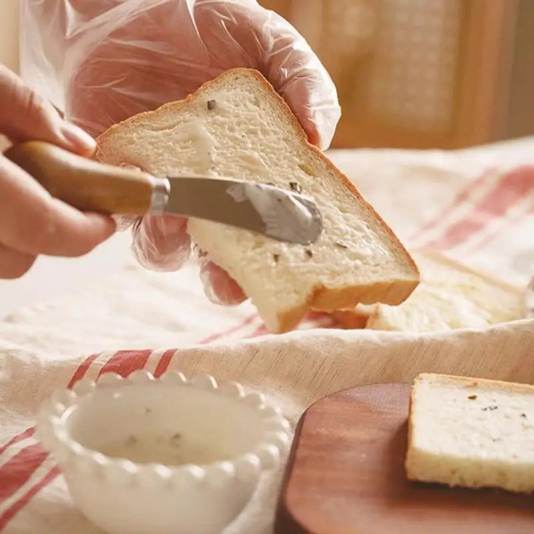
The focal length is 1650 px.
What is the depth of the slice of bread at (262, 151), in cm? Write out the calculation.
Edge pixels: (207, 82), (393, 305)
Real size parallel to the image plane ≈ 12.5 cm
Apparent size = √((393 - 207)² + (305 - 82)²) = 290 px
Distance from the camera = focal length · real size / apparent size = 1650 · 12.5 / 290 = 71.1 cm
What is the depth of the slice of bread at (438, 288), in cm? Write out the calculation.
Edge pixels: (334, 313), (527, 313)
Real size parallel to the image plane ≈ 9.9 cm
Apparent size = 527 - 334 = 193 px
Distance from the camera = focal length · real size / apparent size = 1650 · 9.9 / 193 = 84.6 cm
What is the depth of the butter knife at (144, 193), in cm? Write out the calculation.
Edge pixels: (6, 157), (322, 217)
Real size parallel to the image plane ≈ 12.1 cm
Apparent size = √((322 - 6)² + (217 - 157)²) = 322 px
Distance from the camera = focal length · real size / apparent size = 1650 · 12.1 / 322 = 62.0 cm
